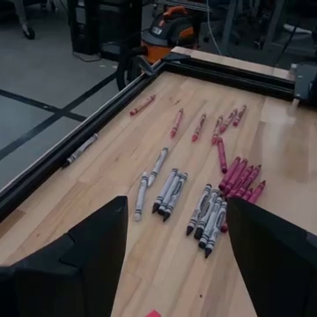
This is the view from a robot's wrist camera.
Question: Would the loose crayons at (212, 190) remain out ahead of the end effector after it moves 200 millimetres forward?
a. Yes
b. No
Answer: a. Yes

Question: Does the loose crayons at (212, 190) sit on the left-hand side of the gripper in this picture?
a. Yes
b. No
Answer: b. No

